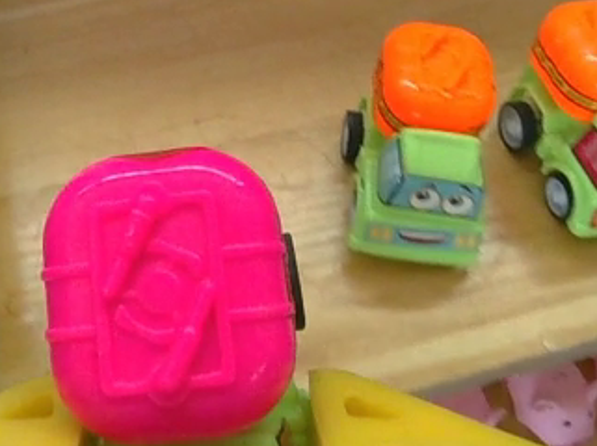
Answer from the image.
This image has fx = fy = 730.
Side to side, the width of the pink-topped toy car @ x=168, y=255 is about 25 mm.
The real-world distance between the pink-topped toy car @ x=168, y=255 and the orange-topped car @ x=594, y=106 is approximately 133 mm.
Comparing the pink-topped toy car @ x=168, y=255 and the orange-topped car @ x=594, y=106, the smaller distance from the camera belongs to the pink-topped toy car.
